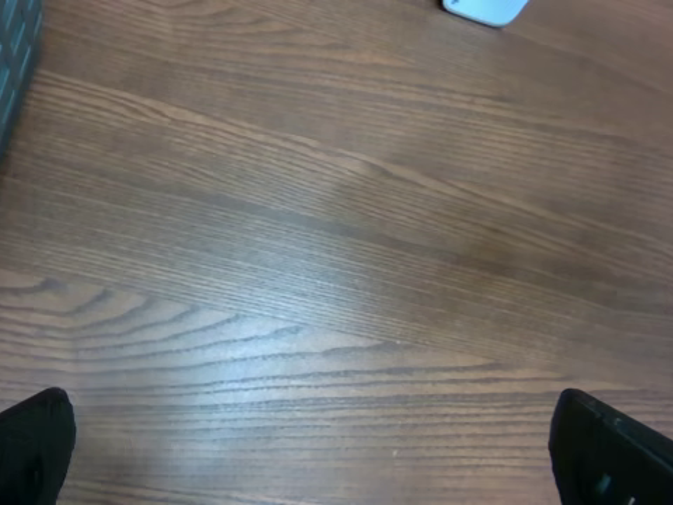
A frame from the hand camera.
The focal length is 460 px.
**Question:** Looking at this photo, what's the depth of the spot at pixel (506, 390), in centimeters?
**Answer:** It's 39.5 centimeters away.

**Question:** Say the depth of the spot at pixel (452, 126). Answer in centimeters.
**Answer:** 46.0 centimeters from the camera.

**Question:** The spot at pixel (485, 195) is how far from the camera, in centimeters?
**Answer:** Estimated at 44.8 centimeters.

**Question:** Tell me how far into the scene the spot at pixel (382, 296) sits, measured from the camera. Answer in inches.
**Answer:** Its depth is about 14.9 inches.

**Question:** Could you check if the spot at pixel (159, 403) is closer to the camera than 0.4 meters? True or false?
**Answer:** true

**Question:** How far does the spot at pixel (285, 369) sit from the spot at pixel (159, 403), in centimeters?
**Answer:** approx 9.1 centimeters

